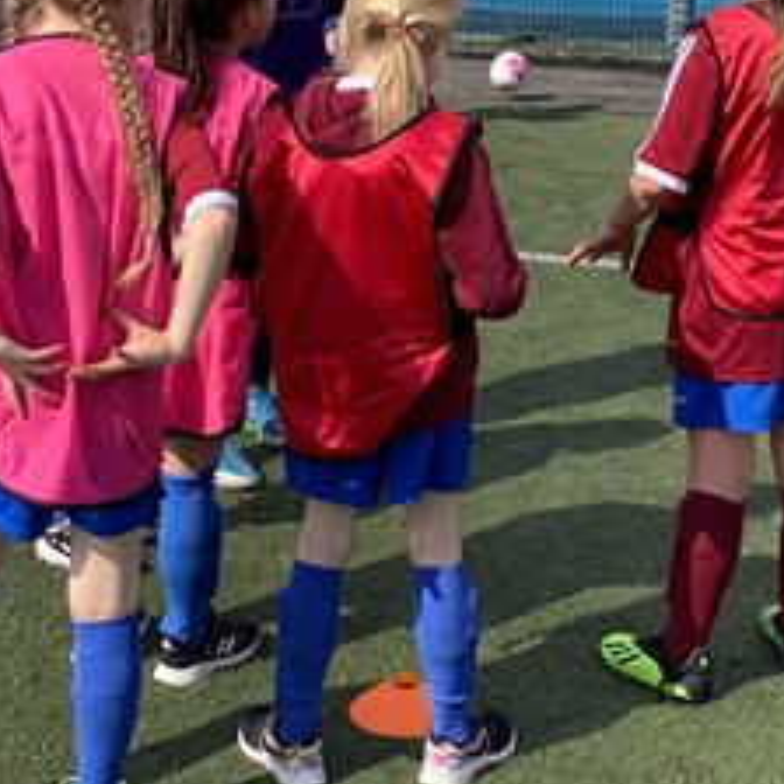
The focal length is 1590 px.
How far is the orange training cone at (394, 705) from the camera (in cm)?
327.5
